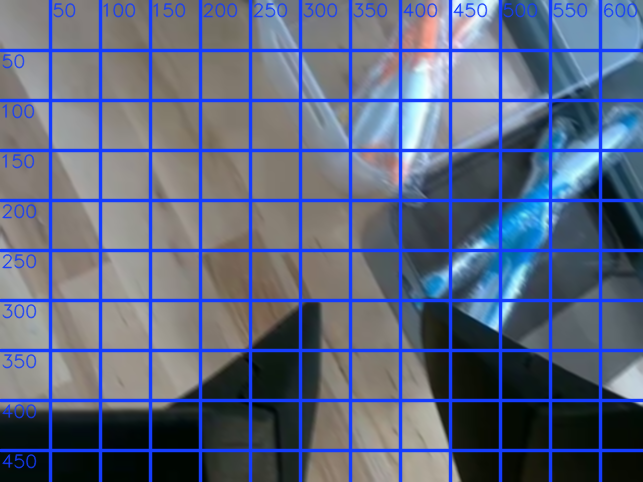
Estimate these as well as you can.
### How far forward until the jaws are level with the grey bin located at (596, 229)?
Around 0.20 m

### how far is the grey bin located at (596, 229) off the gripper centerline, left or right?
Right: 0.18 m

